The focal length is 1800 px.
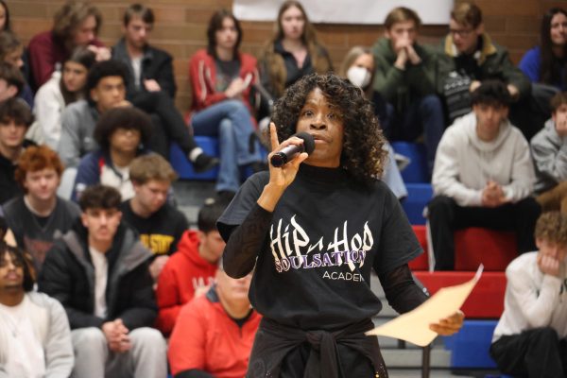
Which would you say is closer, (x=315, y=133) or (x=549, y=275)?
(x=315, y=133)

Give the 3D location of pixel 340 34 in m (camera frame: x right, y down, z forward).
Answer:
(0.46, -1.23, 14.33)

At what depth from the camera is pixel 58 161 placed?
381 inches

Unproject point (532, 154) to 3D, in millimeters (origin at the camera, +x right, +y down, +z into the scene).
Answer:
(1562, -216, 11290)

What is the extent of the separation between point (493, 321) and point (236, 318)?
1.90 metres

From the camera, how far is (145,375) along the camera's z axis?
8401 millimetres

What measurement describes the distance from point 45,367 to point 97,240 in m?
0.94

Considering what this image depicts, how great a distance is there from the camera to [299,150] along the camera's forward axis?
4183mm

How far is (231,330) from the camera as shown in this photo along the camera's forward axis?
329 inches

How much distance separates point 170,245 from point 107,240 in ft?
3.88

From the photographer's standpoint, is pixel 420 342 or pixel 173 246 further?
pixel 173 246

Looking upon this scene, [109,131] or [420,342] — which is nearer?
[420,342]

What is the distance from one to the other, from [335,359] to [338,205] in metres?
0.42

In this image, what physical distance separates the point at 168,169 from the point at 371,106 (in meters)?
5.14

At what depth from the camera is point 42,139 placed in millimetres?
11319

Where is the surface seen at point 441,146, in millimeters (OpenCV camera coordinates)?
(956, -254, 10866)

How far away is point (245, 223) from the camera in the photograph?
14.2 ft

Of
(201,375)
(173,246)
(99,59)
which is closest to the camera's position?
(201,375)

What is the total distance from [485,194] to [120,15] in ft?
14.3

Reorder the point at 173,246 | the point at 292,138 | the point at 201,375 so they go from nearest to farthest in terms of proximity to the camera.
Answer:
the point at 292,138 < the point at 201,375 < the point at 173,246

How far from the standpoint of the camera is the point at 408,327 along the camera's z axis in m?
4.21

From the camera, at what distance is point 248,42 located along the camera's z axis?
14129mm

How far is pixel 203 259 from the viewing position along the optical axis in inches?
366
